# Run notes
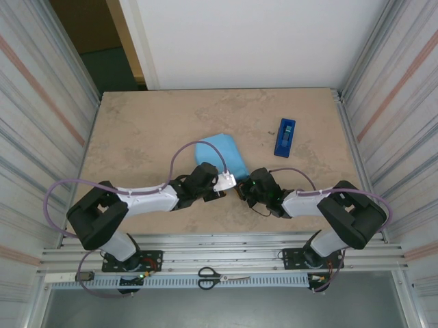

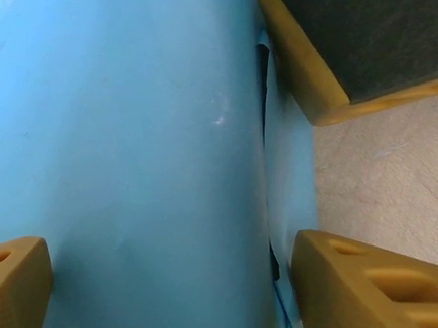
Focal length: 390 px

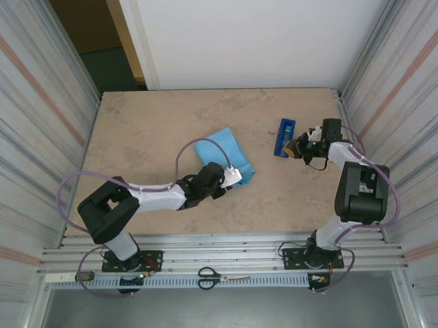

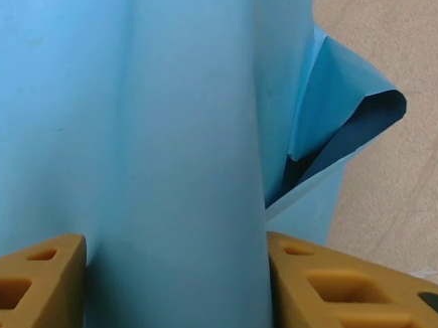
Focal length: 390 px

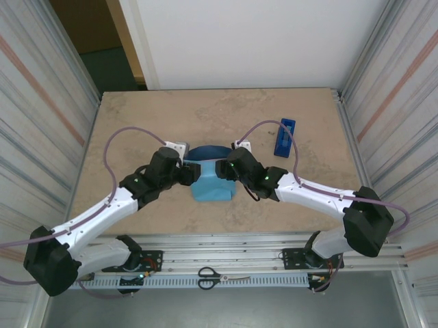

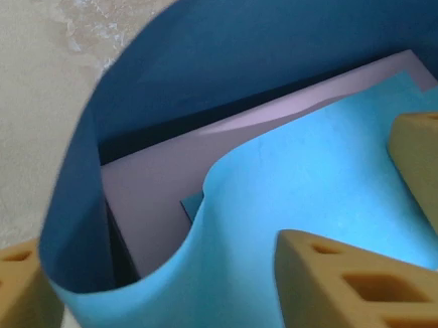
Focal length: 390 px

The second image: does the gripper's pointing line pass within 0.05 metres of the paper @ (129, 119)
yes
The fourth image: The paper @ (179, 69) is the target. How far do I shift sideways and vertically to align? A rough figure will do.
right: 0.00 metres and up: 0.04 metres
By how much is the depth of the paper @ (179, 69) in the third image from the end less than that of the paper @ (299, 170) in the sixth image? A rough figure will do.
0.05 metres
